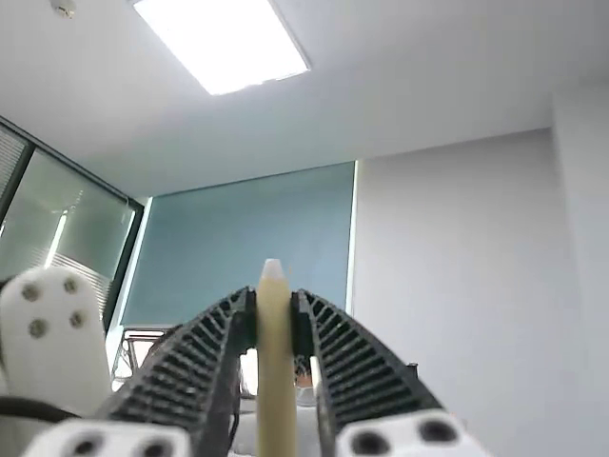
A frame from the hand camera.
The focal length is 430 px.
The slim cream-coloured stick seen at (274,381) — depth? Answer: 0.4 ft
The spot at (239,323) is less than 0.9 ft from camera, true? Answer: yes
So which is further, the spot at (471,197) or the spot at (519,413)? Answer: the spot at (471,197)
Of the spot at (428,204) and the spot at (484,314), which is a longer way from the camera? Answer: the spot at (428,204)
